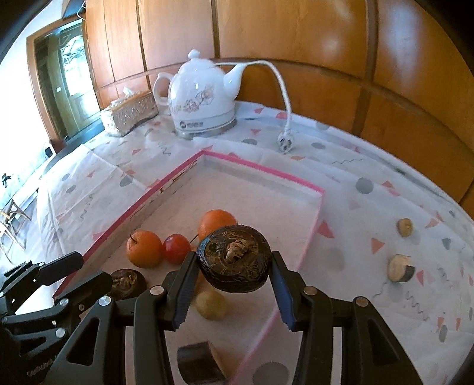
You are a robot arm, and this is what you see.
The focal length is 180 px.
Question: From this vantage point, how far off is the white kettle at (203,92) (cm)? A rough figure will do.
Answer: 30 cm

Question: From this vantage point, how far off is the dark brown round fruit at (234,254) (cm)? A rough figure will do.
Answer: 10 cm

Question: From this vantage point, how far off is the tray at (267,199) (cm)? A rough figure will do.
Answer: 23 cm

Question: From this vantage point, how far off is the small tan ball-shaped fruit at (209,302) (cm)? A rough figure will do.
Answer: 13 cm

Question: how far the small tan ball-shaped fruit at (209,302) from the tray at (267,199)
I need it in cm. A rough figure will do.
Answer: 14 cm

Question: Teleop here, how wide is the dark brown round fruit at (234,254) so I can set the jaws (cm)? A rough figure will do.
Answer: 4 cm

